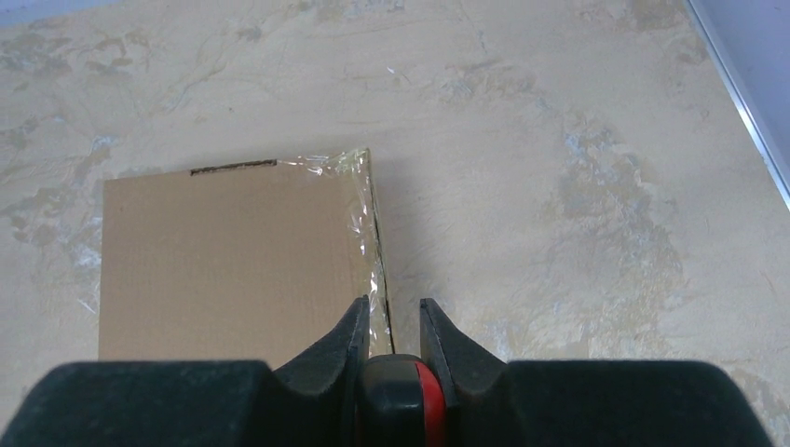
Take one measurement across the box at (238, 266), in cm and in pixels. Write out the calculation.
Physical size ≈ 18.6 cm
Edge pixels: (102, 281), (379, 252)
Size in the image = √((379 - 102)² + (281 - 252)²) = 279 px
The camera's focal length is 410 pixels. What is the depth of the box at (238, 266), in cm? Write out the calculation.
Distance from the camera = focal length × physical size / size in the image = 410 × 18.6 / 279 = 27.3 cm
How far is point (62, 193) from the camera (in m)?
0.337
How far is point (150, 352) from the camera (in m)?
0.254
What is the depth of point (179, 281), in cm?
26.0
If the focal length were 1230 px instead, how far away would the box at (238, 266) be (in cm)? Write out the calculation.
Distance from the camera = focal length × physical size / size in the image = 1230 × 18.6 / 279 = 82.0 cm
